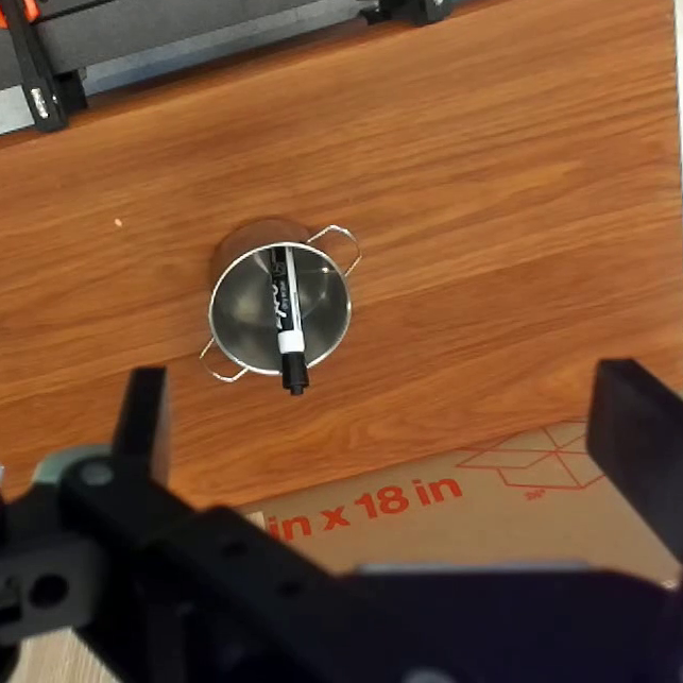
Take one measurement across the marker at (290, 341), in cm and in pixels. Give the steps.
True span ~ 10.4 cm
Edges: (280, 247), (296, 394)
Span in pixels = sqrt((296 - 280)**2 + (394 - 247)**2) = 148 px
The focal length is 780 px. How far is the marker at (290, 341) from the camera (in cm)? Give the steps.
Depth = focal length * true span / span in pixels = 780 * 10.4 / 148 = 54.8 cm
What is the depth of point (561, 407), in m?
0.652
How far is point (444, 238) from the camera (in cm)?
58.6
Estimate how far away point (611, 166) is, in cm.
57.1
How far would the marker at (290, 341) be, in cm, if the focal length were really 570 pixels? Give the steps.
Depth = focal length * true span / span in pixels = 570 * 10.4 / 148 = 40.1 cm
